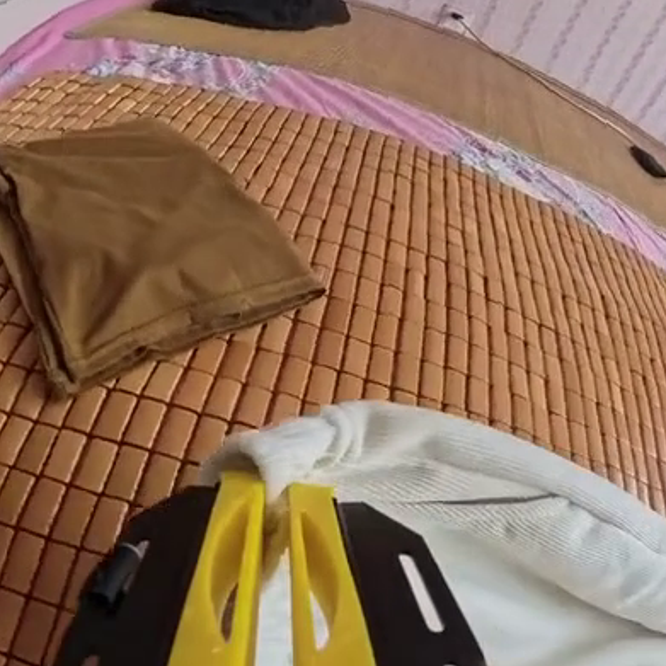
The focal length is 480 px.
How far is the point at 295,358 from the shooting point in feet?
1.349

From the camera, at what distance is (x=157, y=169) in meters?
0.483

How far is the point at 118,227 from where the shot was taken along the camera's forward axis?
405 mm

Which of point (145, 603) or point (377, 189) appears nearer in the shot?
point (145, 603)

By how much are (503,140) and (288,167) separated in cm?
53.5

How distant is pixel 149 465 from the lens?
1.020 feet

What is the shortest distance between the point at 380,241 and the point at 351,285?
0.313 feet

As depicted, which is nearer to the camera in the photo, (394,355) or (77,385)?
(77,385)

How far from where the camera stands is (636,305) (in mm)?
675

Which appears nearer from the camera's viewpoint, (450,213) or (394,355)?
(394,355)

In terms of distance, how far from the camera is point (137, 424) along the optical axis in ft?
1.078

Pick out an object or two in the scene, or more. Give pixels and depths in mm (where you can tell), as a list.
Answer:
- bamboo mat [416, 283]: 524 mm
- folded brown garment [135, 241]: 396 mm
- white long pants [654, 641]

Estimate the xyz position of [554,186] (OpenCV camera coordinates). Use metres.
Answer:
(0.411, -0.291, 0.857)

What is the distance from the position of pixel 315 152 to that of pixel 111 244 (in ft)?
1.200

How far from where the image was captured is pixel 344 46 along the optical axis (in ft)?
3.512

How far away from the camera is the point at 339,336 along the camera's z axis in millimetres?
441

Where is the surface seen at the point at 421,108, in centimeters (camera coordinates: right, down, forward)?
(17.4, -44.3, 90.6)

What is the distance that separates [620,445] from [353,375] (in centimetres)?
31.8
